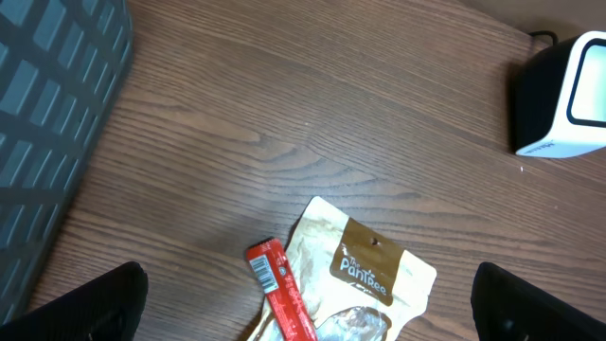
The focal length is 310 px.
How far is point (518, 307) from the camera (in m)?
0.072
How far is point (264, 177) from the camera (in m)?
0.306
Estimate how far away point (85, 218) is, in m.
0.268
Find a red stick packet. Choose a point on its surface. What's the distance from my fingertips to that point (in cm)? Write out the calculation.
Where the fingertips would meet: pixel (301, 280), depth ≈ 9.5 cm
Red stick packet: pixel (266, 256), depth ≈ 28.2 cm
Forward = object depth - fingertip depth = 28.2 - 9.5 = 18.7 cm
Right of the fingertips ≈ -3.4 cm
Down from the fingertips ≈ 4.4 cm
Straight-line distance = √(forward² + right² + down²) = √(18.7² + (-3.4)² + 4.4²) = 19.5 cm
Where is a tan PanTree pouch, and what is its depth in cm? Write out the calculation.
Pixel: (365, 282)
Opposite edges: (287, 248), (407, 321)
Apparent size = √((407 - 287)² + (321 - 248)²) = 140 px
Real size ≈ 13.8 cm
Depth = focal length × real size / apparent size = 310 × 13.8 / 140 = 30.6 cm
